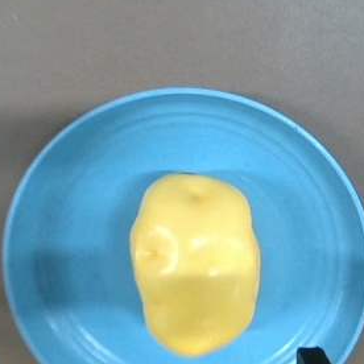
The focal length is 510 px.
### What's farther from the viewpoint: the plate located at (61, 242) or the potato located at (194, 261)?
The more distant is the plate.

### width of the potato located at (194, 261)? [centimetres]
Close to 6.1 centimetres.

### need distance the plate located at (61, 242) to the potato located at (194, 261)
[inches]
Roughly 3.6 inches in a straight line.

